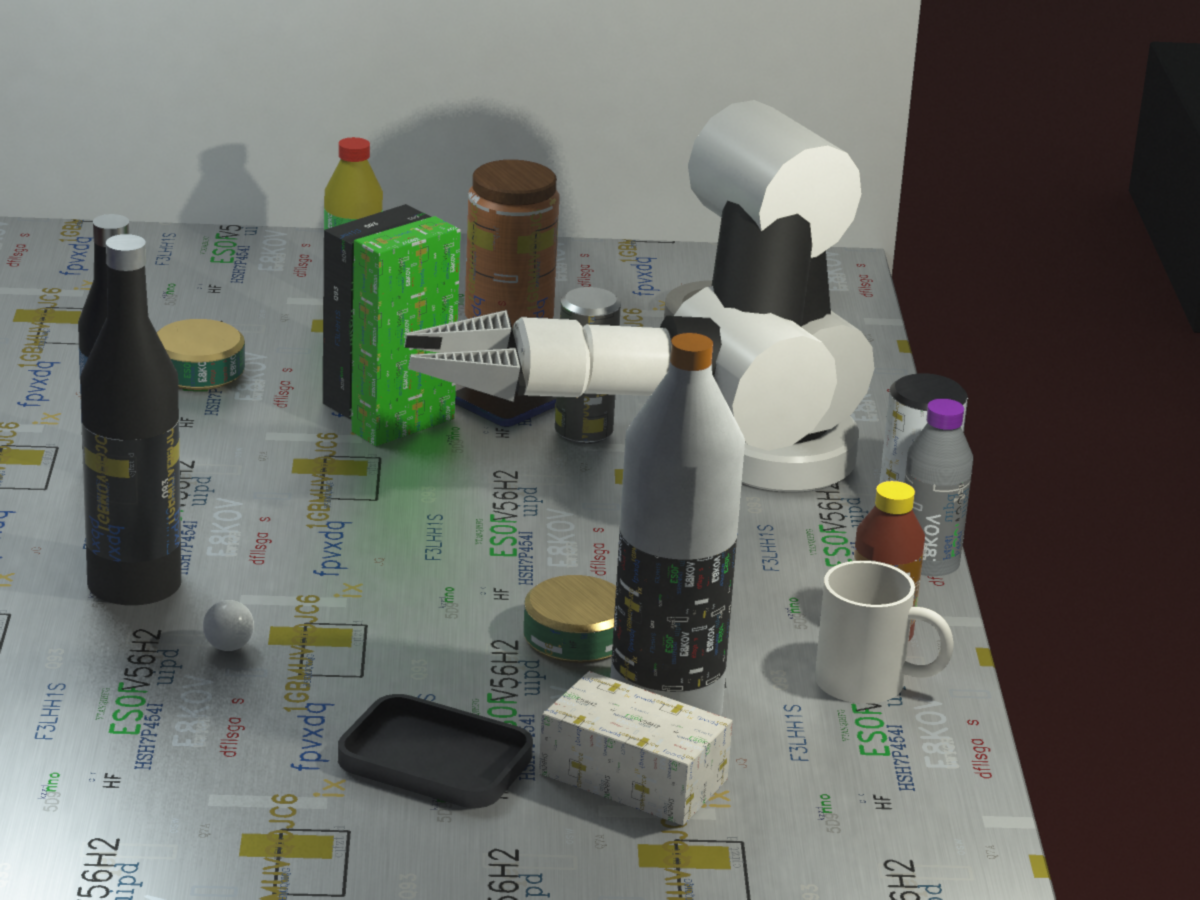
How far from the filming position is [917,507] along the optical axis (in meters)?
2.484

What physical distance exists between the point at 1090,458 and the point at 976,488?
8.14 inches

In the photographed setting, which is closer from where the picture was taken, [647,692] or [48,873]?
[48,873]

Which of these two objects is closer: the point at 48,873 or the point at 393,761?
the point at 48,873

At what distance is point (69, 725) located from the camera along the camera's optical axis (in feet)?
7.368

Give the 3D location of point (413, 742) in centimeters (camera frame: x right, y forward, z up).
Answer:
(-14.0, 224.4, -21.9)

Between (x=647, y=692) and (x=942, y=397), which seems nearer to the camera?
(x=647, y=692)

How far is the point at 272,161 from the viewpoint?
119.58 inches

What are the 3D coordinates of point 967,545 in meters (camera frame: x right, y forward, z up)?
(0.501, 4.089, -0.130)

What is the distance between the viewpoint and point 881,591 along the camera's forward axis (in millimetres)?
2355

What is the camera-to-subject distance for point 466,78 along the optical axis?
300.0 centimetres

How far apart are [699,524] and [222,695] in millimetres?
398

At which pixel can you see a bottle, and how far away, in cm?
(130, 444), 233.4 cm

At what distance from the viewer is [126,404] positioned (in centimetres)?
231.7

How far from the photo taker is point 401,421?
2.669 meters

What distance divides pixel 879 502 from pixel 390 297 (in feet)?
1.633

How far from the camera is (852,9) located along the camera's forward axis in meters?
2.976

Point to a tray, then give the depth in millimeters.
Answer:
(435,750), 2236 millimeters

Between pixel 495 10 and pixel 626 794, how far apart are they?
1047 mm
